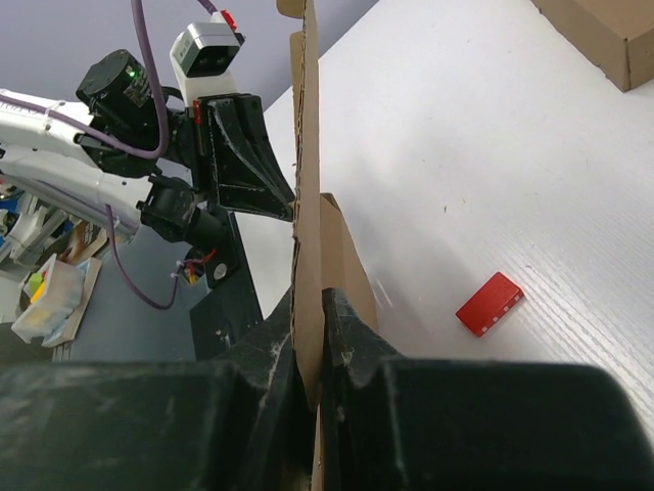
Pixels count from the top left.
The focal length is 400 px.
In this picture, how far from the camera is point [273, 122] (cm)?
That's 79.6 centimetres.
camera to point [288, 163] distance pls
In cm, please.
Approximately 69.6 centimetres.
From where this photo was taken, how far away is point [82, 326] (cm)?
That's 89.2 centimetres.
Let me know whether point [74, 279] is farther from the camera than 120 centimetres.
No.
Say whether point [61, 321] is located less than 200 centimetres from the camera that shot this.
Yes.
